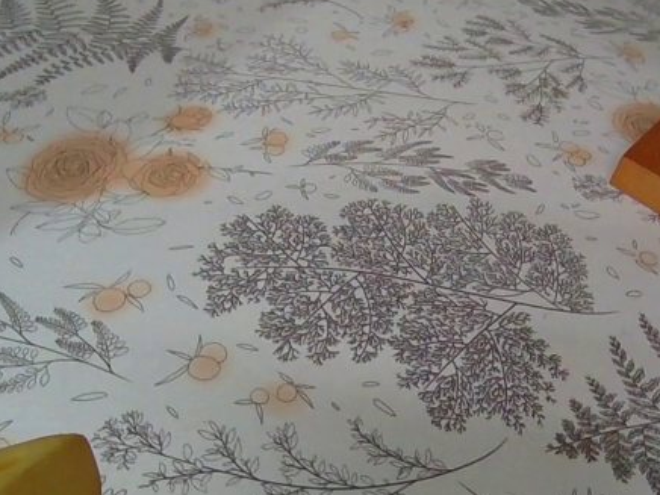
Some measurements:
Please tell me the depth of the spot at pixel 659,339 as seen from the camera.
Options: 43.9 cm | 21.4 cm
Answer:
21.4 cm
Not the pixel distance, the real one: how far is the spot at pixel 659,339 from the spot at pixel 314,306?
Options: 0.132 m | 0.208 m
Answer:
0.132 m
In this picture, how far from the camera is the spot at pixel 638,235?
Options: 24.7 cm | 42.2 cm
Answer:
24.7 cm
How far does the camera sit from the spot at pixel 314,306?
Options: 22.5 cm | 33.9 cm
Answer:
22.5 cm
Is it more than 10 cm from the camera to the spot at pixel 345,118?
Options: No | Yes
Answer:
Yes
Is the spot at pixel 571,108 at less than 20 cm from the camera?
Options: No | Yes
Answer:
No
